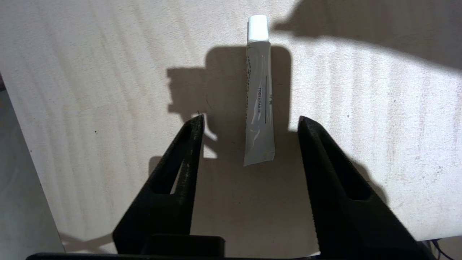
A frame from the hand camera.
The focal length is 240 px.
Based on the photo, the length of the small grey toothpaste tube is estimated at 8 centimetres.
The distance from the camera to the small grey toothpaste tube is 12 centimetres.
